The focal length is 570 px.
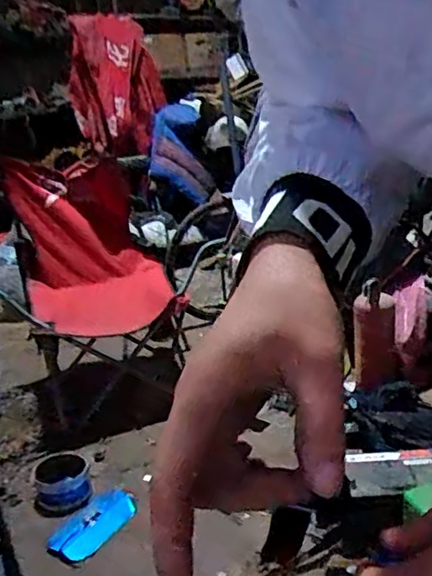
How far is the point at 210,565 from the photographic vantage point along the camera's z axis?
1.254 m

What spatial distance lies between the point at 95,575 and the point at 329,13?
4.576 feet

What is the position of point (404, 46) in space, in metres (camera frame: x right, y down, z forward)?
(0.081, -0.102, 0.254)

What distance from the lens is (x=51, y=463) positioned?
5.173 feet

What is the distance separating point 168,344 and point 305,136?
75.62 inches

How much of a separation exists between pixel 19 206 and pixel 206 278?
84.6cm

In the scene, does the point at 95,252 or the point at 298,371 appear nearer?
the point at 298,371

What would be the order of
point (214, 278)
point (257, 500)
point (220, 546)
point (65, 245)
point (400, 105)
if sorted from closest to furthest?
point (257, 500), point (400, 105), point (220, 546), point (65, 245), point (214, 278)

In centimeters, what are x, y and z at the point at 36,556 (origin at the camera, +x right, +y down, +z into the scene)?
(-42.6, 63.6, 132.9)

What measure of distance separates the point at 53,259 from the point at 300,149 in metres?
1.908

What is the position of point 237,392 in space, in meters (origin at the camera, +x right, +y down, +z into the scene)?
(0.009, 0.044, 0.239)

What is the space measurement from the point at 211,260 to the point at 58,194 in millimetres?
741

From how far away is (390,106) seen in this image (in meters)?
0.279

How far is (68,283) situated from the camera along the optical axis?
7.167 ft

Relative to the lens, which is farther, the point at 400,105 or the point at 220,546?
the point at 220,546

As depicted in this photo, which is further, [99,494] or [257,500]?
[99,494]

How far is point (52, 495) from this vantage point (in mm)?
1529

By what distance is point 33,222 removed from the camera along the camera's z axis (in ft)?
6.875

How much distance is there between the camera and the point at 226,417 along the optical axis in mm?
236

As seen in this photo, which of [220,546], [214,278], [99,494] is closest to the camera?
[220,546]

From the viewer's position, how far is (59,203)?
220.5 cm

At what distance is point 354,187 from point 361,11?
0.096 metres

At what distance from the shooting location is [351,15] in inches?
10.46
